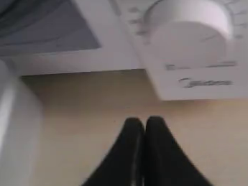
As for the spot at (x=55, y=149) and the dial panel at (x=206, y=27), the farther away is the spot at (x=55, y=149).
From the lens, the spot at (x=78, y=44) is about 0.30 metres away.
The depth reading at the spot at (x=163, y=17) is 0.18 metres.
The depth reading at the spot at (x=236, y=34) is 0.19 metres.
